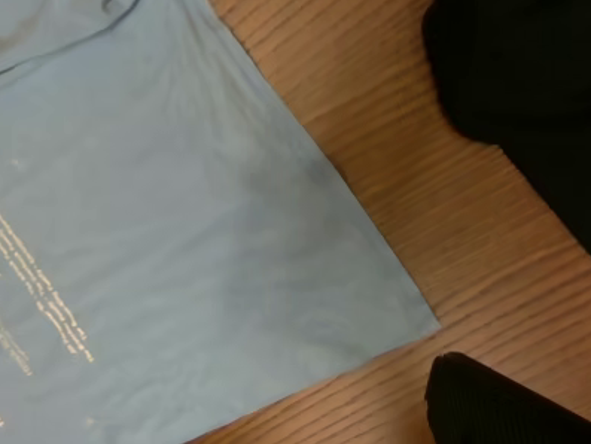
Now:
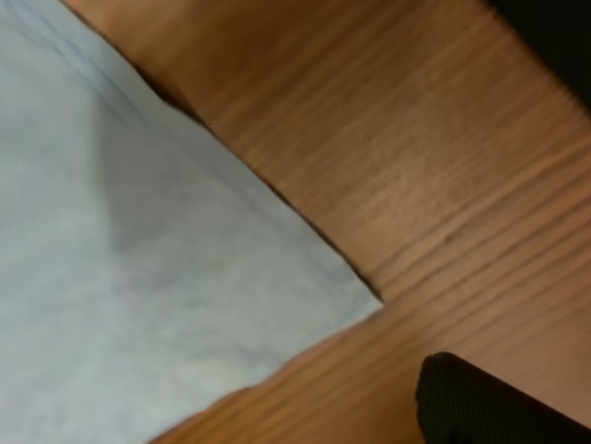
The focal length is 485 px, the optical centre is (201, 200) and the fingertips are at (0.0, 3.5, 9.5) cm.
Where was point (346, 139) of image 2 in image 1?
[429, 217]
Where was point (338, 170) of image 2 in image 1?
[422, 235]
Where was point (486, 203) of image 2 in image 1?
[507, 271]
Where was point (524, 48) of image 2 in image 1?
[530, 186]
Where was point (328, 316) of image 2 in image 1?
[404, 329]
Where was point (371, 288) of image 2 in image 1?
[434, 313]
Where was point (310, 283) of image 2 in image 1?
[396, 303]
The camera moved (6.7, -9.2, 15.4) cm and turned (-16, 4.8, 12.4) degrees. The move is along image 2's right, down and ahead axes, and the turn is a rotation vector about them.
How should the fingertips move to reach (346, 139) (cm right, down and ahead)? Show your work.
In image 1: (429, 217)
Lens distortion: small
With the camera's turn undone = (429, 217) rotated by (16, -4.8, -12.4) degrees = (373, 36)
Shift in y = 36 − 139 = -103 px
Pixels from centre = 36 − 200 = -164 px
Depth = (focal length × move down − pixels from centre × move ahead) ÷ shift = (485 × (-9.2) − (-164) × 15.4) ÷ (-103) = (-4462 − (-2525.6)) ÷ (-103) = -1936.4 ÷ (-103) = 18.8 cm
Right of the camera = (x − centre x) × depth ÷ focal length = (346 − 201) × 18.8 ÷ 485 = 5.6 cm
Down from the camera = (y − centre y) × depth ÷ focal length = (139 − 200) × 18.8 ÷ 485 = -2.4 cm
From the fingertips = (right, down, depth) − fingertips = (5.6, -2.4, 18.8) − (0.0, 3.5, 9.5) = (5.6, -5.9, 9.3) cm
Would closing now pinch that exact spot? no
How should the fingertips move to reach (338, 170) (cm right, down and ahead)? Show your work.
In image 1: (422, 235)
Lens distortion: small
With the camera's turn undone = (422, 235) rotated by (16, -4.8, -12.4) degrees = (369, 56)
Shift in y = 56 − 170 = -114 px
Pixels from centre = 56 − 200 = -144 px
Depth = (focal length × move down − pixels from centre × move ahead) ÷ shift = (485 × (-9.2) − (-144) × 15.4) ÷ (-114) = (-4462 − (-2217.6)) ÷ (-114) = -2244.4 ÷ (-114) = 19.7 cm
Right of the camera = (x − centre x) × depth ÷ focal length = (338 − 201) × 19.7 ÷ 485 = 5.6 cm
Down from the camera = (y − centre y) × depth ÷ focal length = (170 − 200) × 19.7 ÷ 485 = -1.2 cm
From the fingertips = (right, down, depth) − fingertips = (5.6, -1.2, 19.7) − (0.0, 3.5, 9.5) = (5.6, -4.7, 10.2) cm
Would closing now pinch that exact spot? no
